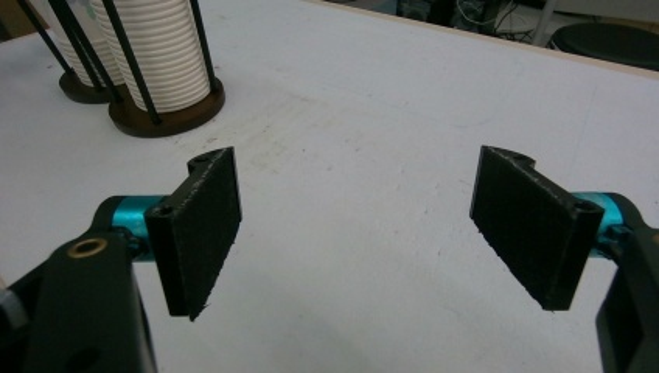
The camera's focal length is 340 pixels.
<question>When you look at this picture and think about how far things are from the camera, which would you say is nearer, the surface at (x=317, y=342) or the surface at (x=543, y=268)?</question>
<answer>surface at (x=543, y=268)</answer>
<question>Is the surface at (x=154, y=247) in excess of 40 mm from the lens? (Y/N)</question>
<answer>Y</answer>
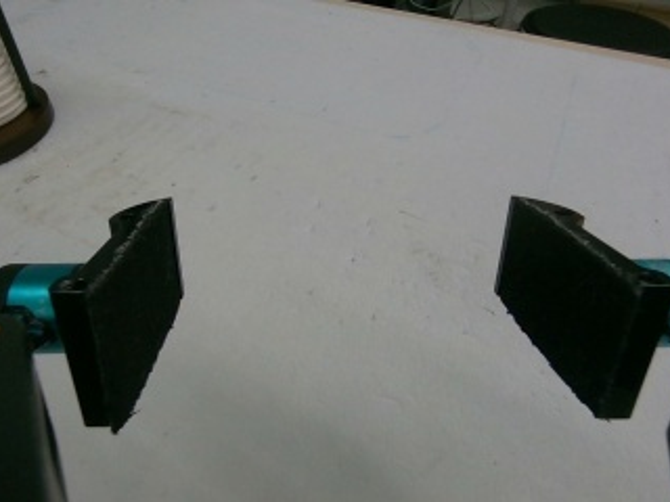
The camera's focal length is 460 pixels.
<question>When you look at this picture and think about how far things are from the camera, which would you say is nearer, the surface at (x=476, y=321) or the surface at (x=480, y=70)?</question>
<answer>surface at (x=476, y=321)</answer>
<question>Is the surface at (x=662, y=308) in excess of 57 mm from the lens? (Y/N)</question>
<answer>Y</answer>
